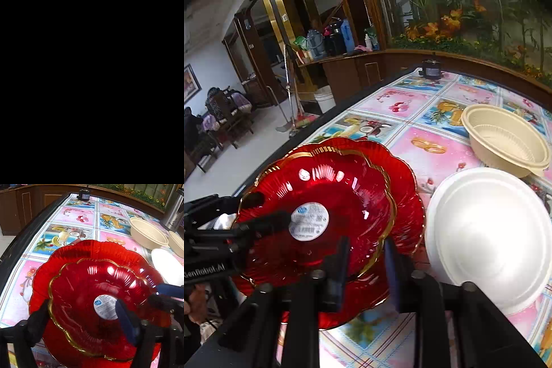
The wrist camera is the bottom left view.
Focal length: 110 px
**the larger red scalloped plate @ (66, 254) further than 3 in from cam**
Yep.

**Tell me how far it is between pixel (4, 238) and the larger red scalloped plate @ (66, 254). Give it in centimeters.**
170.0 cm.

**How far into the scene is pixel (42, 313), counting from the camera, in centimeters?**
8.2 cm.

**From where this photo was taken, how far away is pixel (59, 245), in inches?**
8.9 in.

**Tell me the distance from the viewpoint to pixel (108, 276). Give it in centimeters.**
17.3 cm.

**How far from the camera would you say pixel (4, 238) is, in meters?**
1.170 m.

